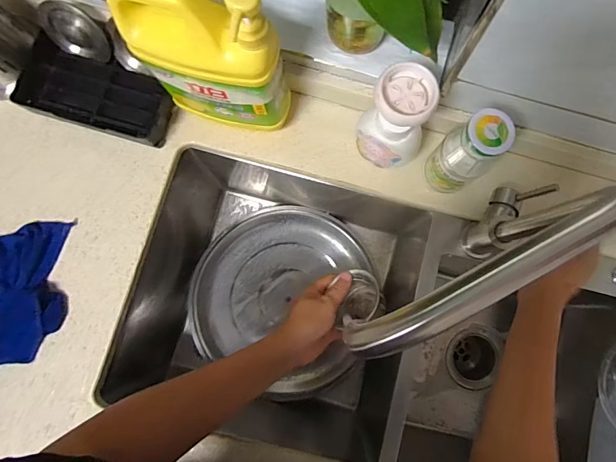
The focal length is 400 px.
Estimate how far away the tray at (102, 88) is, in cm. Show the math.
Edge pixels: (23, 66), (170, 123)
Physical size ≈ 21.2 cm
Size in pixels = √((170 - 23)² + (123 - 66)²) = 158 px
Distance from the camera = focal length × physical size / size in pixels = 400 × 21.2 / 158 = 53.7 cm
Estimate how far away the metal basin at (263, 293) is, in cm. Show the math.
Edge pixels: (281, 204), (281, 400)
Physical size ≈ 34.5 cm
Size in pixels = 400 - 204 = 196 px
Distance from the camera = focal length × physical size / size in pixels = 400 × 34.5 / 196 = 70.4 cm
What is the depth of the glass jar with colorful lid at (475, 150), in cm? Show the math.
Edge pixels: (430, 187), (507, 114)
Physical size ≈ 12.5 cm
Size in pixels = √((507 - 430)² + (187 - 114)²) = 106 px
Distance from the camera = focal length × physical size / size in pixels = 400 × 12.5 / 106 = 47.2 cm
